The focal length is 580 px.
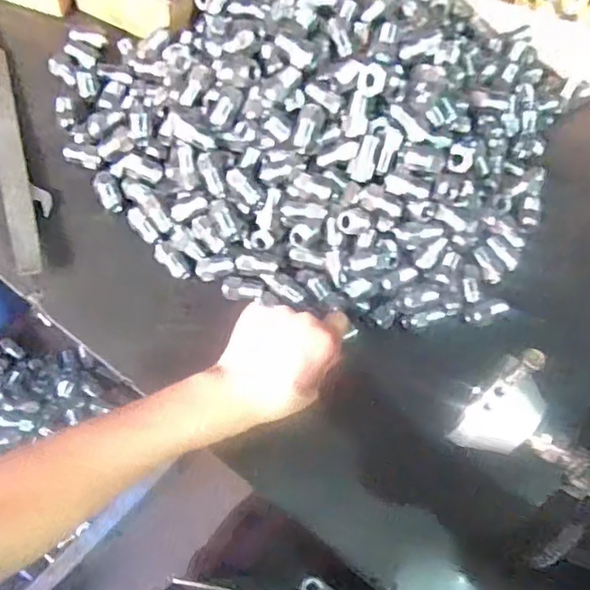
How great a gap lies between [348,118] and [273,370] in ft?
0.696

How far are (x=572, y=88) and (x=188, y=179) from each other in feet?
1.248

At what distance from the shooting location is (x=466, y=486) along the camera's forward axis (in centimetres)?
45.9

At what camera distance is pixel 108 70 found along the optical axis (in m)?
0.590

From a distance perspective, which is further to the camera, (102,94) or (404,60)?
(102,94)

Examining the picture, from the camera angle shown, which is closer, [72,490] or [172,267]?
[72,490]

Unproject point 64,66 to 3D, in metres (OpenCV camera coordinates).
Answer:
(-0.223, -0.209, 0.590)

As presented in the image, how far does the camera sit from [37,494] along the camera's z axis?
32.7 centimetres

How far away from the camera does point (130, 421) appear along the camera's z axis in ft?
1.219

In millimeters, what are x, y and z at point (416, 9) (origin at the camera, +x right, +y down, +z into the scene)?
(102, -239, 583)

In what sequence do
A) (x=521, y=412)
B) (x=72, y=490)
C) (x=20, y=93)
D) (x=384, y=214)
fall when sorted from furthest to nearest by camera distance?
(x=20, y=93) > (x=384, y=214) > (x=72, y=490) > (x=521, y=412)

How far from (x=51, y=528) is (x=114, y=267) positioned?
24.4 centimetres

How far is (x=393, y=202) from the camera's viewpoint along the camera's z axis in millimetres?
490

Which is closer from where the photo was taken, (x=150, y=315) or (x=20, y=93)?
(x=150, y=315)

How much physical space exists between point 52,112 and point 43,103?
0.040 ft

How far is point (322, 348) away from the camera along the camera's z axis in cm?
41.6

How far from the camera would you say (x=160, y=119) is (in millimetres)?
535

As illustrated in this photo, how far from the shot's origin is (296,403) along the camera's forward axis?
0.414 metres

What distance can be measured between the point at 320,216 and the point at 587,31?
375 millimetres

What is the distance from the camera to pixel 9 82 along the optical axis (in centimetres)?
58.3

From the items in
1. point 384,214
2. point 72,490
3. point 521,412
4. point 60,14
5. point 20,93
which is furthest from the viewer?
point 60,14

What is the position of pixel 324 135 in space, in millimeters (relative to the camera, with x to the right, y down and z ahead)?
(20, -118, 499)

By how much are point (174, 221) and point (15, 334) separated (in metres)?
0.322
